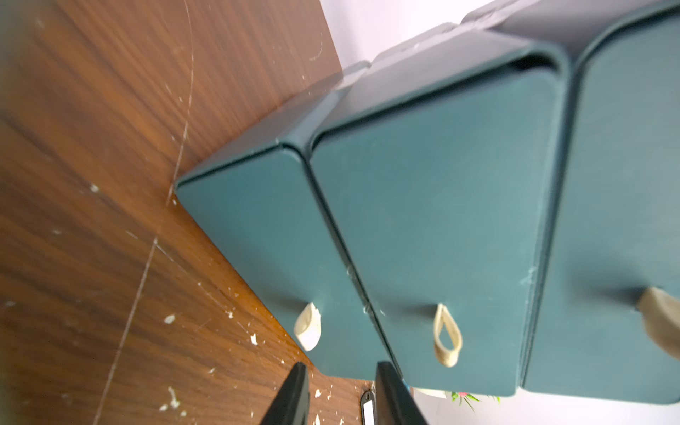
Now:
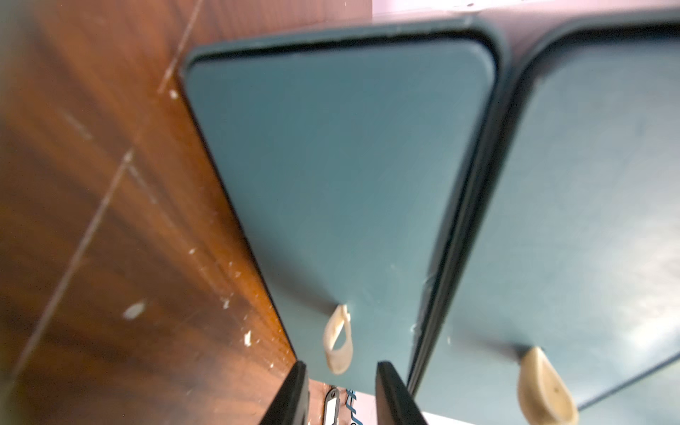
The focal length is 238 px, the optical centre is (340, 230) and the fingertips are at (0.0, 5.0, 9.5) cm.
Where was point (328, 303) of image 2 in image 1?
[300, 303]
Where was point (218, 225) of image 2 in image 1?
[215, 266]
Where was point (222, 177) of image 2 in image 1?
[209, 237]
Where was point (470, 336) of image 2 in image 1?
[393, 305]
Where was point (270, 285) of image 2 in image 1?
[262, 300]
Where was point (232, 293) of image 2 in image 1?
[234, 307]
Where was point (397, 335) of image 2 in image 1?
[356, 319]
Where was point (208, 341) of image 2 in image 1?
[221, 339]
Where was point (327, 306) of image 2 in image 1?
[301, 305]
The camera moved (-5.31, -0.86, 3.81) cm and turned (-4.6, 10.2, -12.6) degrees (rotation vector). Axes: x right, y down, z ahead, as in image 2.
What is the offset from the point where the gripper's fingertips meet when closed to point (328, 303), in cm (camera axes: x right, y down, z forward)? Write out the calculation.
Same point in image 1: (300, 303)
Lens distortion: small
Without the rotation = (300, 303) rotated by (4.6, -10.2, 12.6) degrees = (242, 270)
Parallax in x = 242 - 328 = -86 px
Pixels from centre = 242 - 340 = -98 px
Depth = (focal length × move right - pixels from centre × move ahead) / parallax = (238 × (-5.31) - (-98) × 3.81) / (-86) = (-1263.78 - (-373.38)) / (-86) = -890.4 / (-86) = 10.4 cm
Right of the camera ≈ -0.5 cm
Down from the camera ≈ 2.9 cm
From the fingertips = (right, down, depth) - fingertips = (-0.5, 2.9, 10.4) - (0.0, 5.0, 9.5) = (-0.5, -2.1, 0.9) cm
Between the fingers? no
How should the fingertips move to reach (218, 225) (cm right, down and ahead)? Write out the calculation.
Same point in image 1: (215, 266)
Lens distortion: small
Without the rotation = (215, 266) rotated by (4.6, -10.2, 12.6) degrees = (152, 214)
Parallax in x = 152 - 218 = -66 px
Pixels from centre = 152 - 340 = -188 px
Depth = (focal length × move right - pixels from centre × move ahead) / parallax = (238 × (-5.31) - (-188) × 3.81) / (-66) = (-1263.78 - (-716.28)) / (-66) = -547.5 / (-66) = 8.3 cm
Right of the camera = (x - centre x) × depth / focal length = (218 - 340) × 8.3 / 238 = -4.3 cm
Down from the camera = (y - centre y) × depth / focal length = (225 - 230) × 8.3 / 238 = -0.2 cm
From the fingertips = (right, down, depth) - fingertips = (-4.3, -0.2, 8.3) - (0.0, 5.0, 9.5) = (-4.3, -5.2, -1.2) cm
Between the fingers? no
